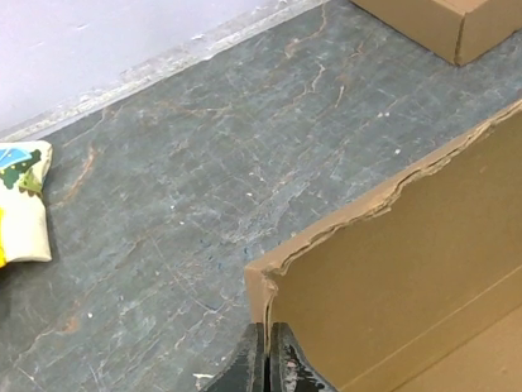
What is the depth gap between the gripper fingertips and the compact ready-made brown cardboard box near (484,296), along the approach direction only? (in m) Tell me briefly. Approximately 0.114 meters.
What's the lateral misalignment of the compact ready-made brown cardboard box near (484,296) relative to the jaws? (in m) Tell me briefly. Around 0.146 meters right.
